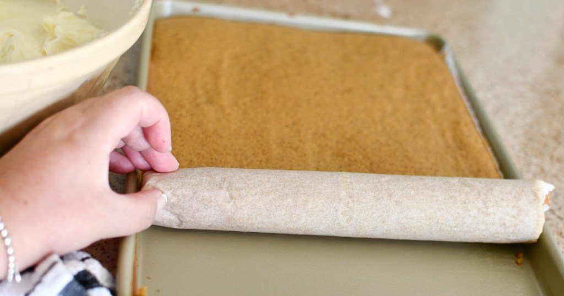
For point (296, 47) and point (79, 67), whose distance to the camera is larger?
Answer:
point (296, 47)
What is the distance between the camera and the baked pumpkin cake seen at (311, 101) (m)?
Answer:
0.714 m
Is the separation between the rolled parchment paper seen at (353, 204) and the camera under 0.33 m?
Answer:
no
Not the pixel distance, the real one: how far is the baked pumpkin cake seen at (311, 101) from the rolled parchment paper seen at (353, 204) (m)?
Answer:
0.170 m
